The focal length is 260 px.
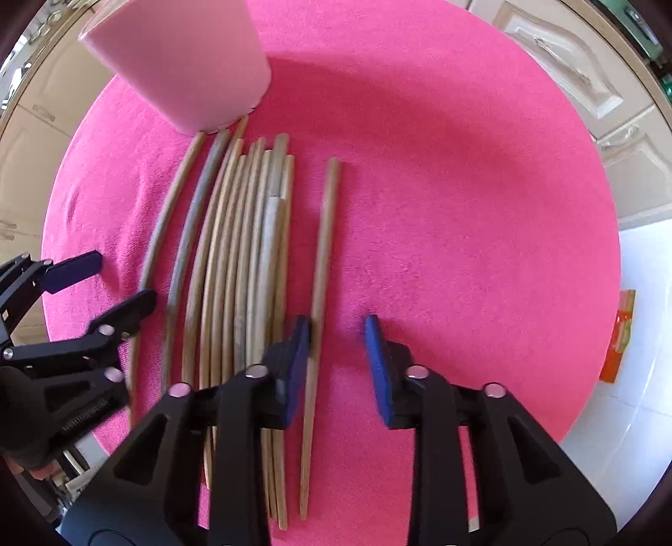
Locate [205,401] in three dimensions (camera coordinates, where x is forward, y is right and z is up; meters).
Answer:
(0.069, -0.044, -0.048)

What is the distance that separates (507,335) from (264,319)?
0.446 ft

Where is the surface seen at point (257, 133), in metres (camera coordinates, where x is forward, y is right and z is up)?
(0.137, -0.048, 0.074)

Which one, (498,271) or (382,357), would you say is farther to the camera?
(498,271)

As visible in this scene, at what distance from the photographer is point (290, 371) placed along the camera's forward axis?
0.264ft

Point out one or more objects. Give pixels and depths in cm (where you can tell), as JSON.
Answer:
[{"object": "cup", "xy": [181, 63], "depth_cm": 7.7}, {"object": "pink mat", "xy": [462, 210], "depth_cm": 13.0}, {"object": "orange packet", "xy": [620, 336]}]

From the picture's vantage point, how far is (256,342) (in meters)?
0.118

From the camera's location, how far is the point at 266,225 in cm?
12.4

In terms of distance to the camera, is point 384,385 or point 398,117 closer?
point 384,385

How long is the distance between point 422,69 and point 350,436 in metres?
0.240

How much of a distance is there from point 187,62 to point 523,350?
0.784 ft

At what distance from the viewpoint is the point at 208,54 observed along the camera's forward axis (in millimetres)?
80

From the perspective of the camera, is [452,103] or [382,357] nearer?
[382,357]

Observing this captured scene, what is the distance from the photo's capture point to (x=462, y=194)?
0.131m

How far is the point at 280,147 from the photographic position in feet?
0.432

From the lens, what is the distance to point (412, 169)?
0.133 m

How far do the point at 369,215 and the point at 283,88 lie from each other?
103 millimetres

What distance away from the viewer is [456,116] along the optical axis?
13.6 centimetres
